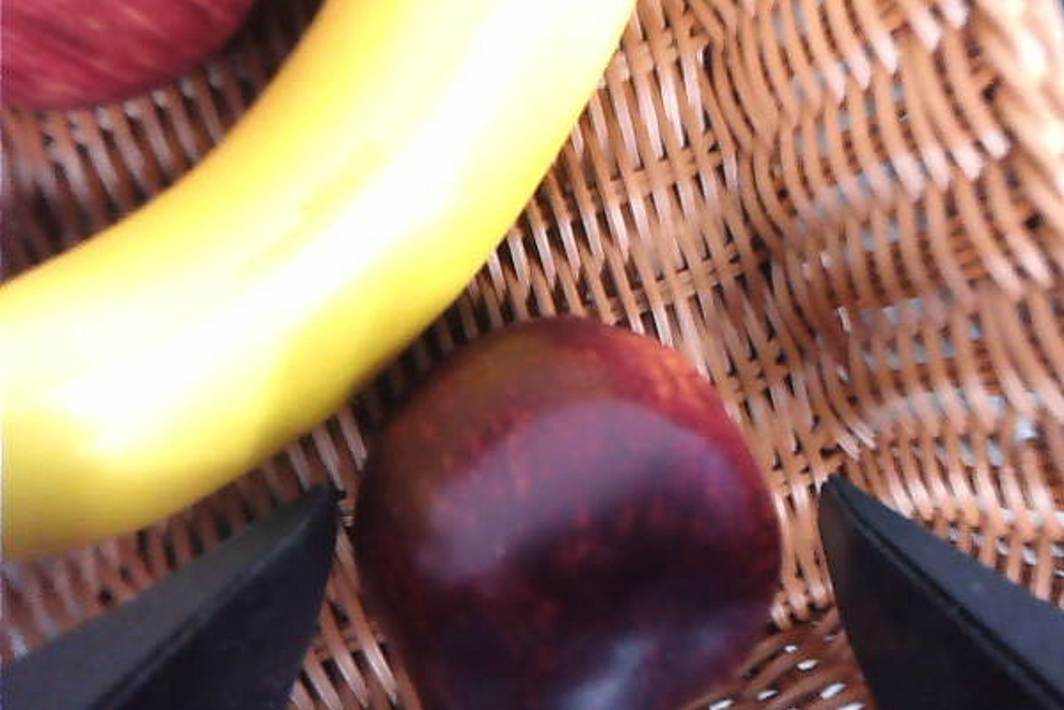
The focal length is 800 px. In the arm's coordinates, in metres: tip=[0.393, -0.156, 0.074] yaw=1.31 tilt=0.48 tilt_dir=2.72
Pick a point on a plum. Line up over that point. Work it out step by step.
Plum: pixel (568, 524)
Going straight down, the gripper lands at: (587, 503)
Gap right in the picture ≈ -0.004 m
Gap up in the picture ≈ 0.001 m
Picture right, in the arm's axes = (cos(yaw), sin(yaw)) = (cos(1.31), sin(1.31)) = (0.258, 0.966)
Picture up, in the arm's axes = (-sin(yaw), cos(yaw)) = (-0.966, 0.258)
Move = gap right * picture right + gap up * picture up = -0.004 * (0.258, 0.966) + 0.001 * (-0.966, 0.258) = (-0.002, -0.004) m
Goal = tip + move = (0.393, -0.156) + (-0.002, -0.004) = (0.391, -0.160) m
Length of the move = sqrt((-0.002)^2 + (-0.004)^2) = 0.004 m
Lined up already (within 0.02 m)? 0.004 < 0.02, so yes
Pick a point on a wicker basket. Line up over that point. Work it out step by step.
Wicker basket: pixel (852, 238)
Going straight down, the gripper lands at: (587, 503)
Gap right in the picture ≈ 0.049 m
Gap up in the picture ≈ 0.044 m
Picture right, in the arm's axes = (cos(yaw), sin(yaw)) = (cos(1.31), sin(1.31)) = (0.258, 0.966)
Picture up, in the arm's axes = (-sin(yaw), cos(yaw)) = (-0.966, 0.258)
Move = gap right * picture right + gap up * picture up = 0.049 * (0.258, 0.966) + 0.044 * (-0.966, 0.258) = (-0.030, 0.059) m
Goal = tip + move = (0.393, -0.156) + (-0.030, 0.059) = (0.363, -0.097) m
Length of the move = sqrt((-0.030)^2 + 0.059^2) = 0.066 m
Lined up already (within 0.02 m)? 0.066 >= 0.02, so no
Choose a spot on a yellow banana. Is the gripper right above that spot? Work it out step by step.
Yellow banana: pixel (357, 203)
Going straight down, the gripper lands at: (587, 503)
Gap right in the picture ≈ -0.033 m
Gap up in the picture ≈ 0.044 m
Picture right, in the arm's axes = (cos(yaw), sin(yaw)) = (cos(1.31), sin(1.31)) = (0.258, 0.966)
Picture up, in the arm's axes = (-sin(yaw), cos(yaw)) = (-0.966, 0.258)
Move = gap right * picture right + gap up * picture up = -0.033 * (0.258, 0.966) + 0.044 * (-0.966, 0.258) = (-0.051, -0.021) m
Goal = tip + move = (0.393, -0.156) + (-0.051, -0.021) = (0.342, -0.177) m
Length of the move = sqrt((-0.051)^2 + (-0.021)^2) = 0.055 m
Lined up (within 0.02 m)? 0.055 >= 0.02, so no
